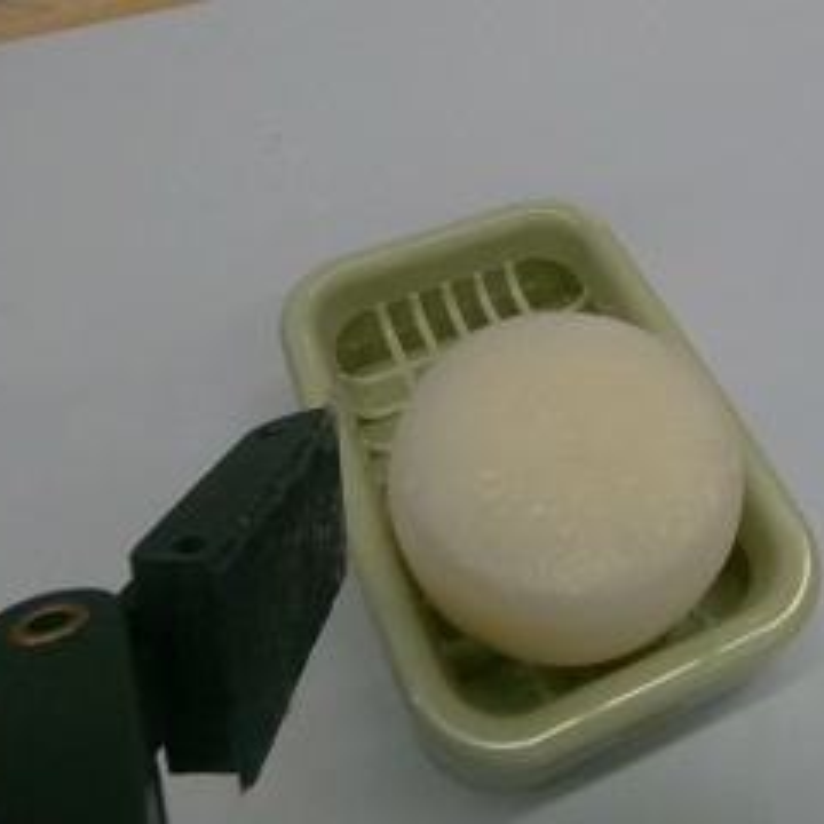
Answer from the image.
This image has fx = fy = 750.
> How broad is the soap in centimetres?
6.7 centimeters
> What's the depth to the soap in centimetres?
13.0 centimeters
